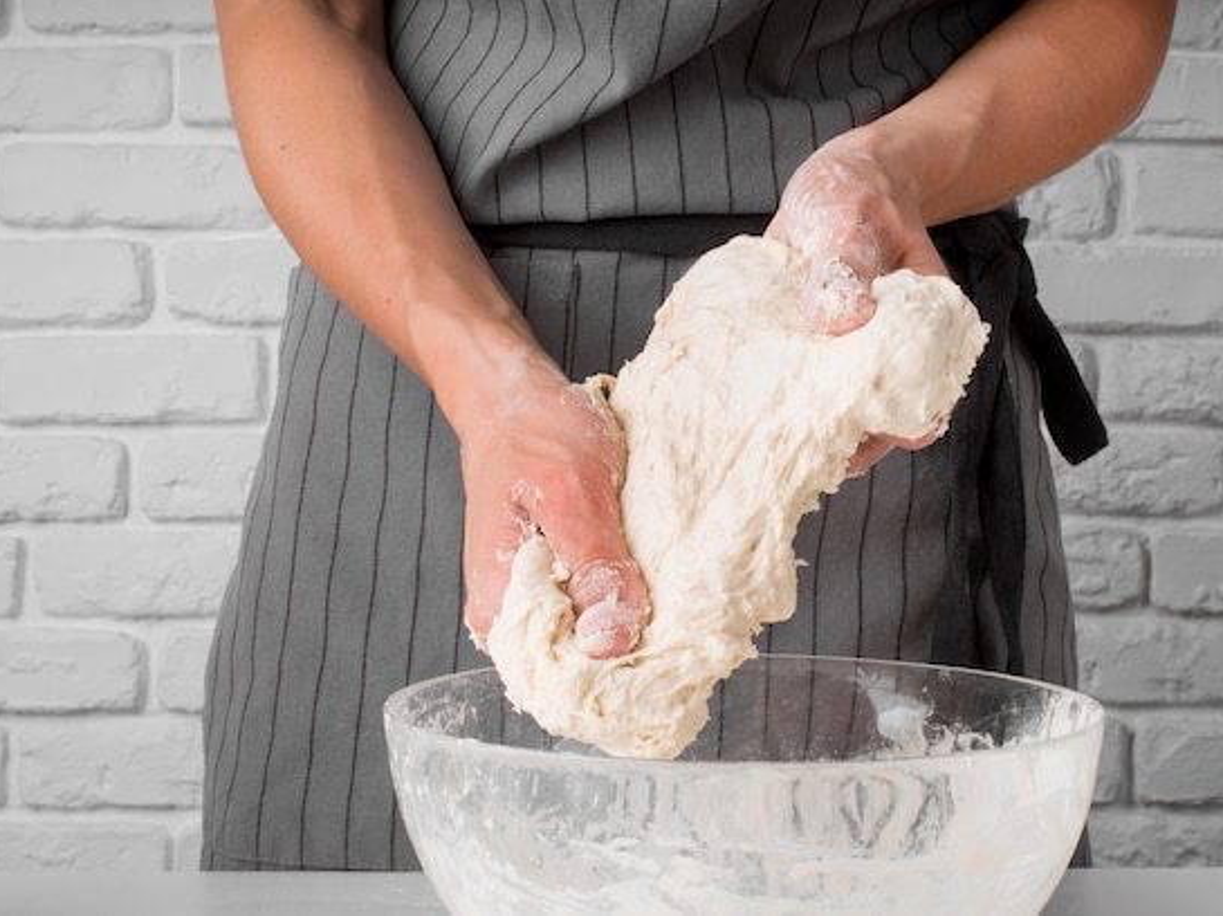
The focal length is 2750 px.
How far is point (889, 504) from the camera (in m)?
1.46
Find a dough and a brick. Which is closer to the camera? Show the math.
Dough: at (725, 483), depth ≈ 116.0 cm
Brick: at (131, 378), depth ≈ 207.5 cm
Comparison: 116.0 < 207.5
Closer to the camera: dough
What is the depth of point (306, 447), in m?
1.50
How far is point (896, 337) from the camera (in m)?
1.13
